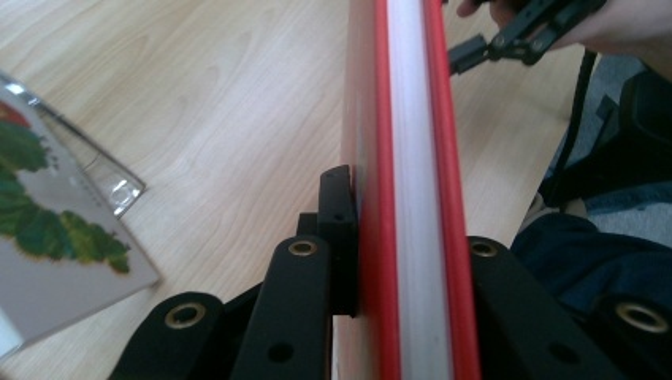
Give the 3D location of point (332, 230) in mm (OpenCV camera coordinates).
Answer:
(-1, 10, 86)

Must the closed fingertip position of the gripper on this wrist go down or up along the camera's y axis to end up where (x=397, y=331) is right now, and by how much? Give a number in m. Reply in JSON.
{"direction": "down", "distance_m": 0.021}

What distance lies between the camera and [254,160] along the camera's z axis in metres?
0.316

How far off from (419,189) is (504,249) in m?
0.031

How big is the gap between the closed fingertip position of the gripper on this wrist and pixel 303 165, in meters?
0.222

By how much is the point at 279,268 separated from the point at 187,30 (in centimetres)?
32.7

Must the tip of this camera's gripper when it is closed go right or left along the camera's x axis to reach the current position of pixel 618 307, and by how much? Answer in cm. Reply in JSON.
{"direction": "right", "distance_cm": 4.2}

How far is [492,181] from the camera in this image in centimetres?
38.2

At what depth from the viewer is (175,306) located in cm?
6.2

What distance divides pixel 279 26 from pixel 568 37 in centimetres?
25.2

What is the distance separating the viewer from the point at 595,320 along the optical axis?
6.2cm

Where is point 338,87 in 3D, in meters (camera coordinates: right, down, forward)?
(0.002, -0.105, 0.353)

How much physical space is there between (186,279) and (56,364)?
0.102 m

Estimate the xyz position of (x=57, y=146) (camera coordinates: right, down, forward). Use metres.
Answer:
(-0.217, -0.034, 0.266)

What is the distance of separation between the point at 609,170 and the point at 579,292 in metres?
0.150

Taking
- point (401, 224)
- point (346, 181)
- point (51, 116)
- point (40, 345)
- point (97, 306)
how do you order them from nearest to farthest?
point (401, 224) → point (346, 181) → point (97, 306) → point (40, 345) → point (51, 116)

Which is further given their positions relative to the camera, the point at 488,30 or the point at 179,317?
the point at 488,30

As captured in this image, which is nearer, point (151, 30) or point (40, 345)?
point (40, 345)

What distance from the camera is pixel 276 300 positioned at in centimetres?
6.1

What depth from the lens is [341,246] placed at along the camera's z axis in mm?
87

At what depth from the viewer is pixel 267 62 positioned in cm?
33.7

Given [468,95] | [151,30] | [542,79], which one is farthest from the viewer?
[542,79]

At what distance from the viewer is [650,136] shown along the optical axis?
33.2 cm

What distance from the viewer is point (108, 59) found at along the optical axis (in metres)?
0.298

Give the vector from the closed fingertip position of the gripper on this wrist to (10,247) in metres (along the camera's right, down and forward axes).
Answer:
(-0.167, 0.026, 0.054)

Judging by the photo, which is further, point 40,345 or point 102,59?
point 102,59

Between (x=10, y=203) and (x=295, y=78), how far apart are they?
240mm
